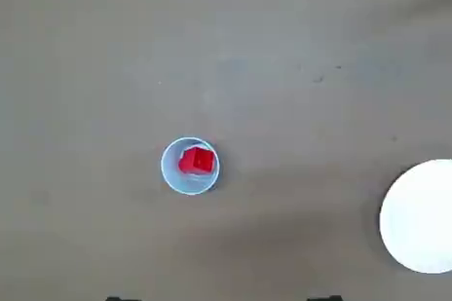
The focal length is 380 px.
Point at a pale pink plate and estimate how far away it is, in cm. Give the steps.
Location: (437, 216)
Opposite edges: (438, 159), (438, 273)
Apparent size = 273 - 159 = 114 px
Actual size: about 18.4 cm
Distance = focal length * actual size / apparent size = 380 * 18.4 / 114 = 61.3 cm
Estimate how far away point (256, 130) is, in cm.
57.0
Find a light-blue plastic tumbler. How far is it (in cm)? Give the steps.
Location: (170, 170)
Opposite edges: (161, 166), (220, 166)
Apparent size = 220 - 161 = 59 px
Actual size: about 8.1 cm
Distance = focal length * actual size / apparent size = 380 * 8.1 / 59 = 52.2 cm
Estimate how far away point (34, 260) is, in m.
0.605
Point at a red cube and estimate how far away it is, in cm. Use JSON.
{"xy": [197, 159], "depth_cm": 53.7}
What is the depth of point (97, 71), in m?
0.550
